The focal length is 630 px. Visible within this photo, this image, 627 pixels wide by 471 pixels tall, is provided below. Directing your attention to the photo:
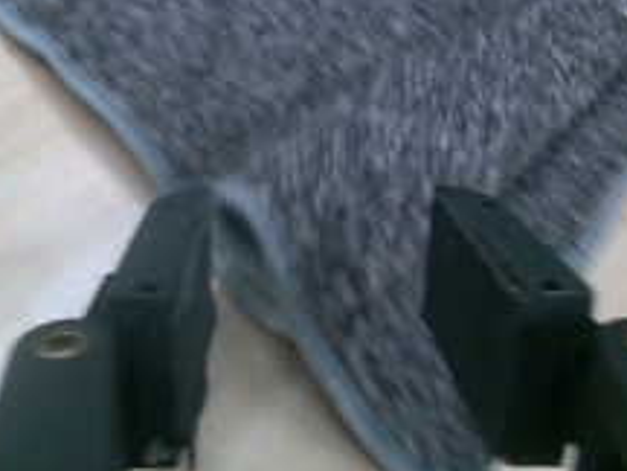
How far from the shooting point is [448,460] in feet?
0.383

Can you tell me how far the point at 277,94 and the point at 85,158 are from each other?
0.050 meters

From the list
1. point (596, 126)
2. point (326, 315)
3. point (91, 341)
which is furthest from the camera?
point (596, 126)

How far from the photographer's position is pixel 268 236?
10.6 centimetres

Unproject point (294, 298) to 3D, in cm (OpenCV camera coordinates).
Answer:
(-0.3, 1.0, 10.5)

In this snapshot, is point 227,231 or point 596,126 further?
point 596,126

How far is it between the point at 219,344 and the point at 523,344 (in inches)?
2.81

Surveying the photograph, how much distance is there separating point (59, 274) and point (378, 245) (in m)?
0.066

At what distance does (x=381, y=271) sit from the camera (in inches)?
4.83

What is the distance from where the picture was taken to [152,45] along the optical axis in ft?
0.507

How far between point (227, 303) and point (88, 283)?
3.3cm

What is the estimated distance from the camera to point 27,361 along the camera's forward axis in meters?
0.065

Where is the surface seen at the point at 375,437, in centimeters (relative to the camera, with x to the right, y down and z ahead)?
(1.1, 3.6, 11.6)

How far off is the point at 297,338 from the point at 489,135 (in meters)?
0.087

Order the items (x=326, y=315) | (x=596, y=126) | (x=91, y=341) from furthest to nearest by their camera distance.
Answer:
1. (x=596, y=126)
2. (x=326, y=315)
3. (x=91, y=341)

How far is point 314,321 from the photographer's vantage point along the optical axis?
0.351 feet

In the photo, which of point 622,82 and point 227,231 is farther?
point 622,82

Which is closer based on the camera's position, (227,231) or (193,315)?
(193,315)

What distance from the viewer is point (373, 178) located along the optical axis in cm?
13.4

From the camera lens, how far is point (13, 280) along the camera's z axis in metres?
0.125

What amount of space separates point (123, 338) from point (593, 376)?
5.3 cm

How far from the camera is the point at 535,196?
17.1cm

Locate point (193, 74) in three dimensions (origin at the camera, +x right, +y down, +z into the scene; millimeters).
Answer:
(-30, -40, 153)
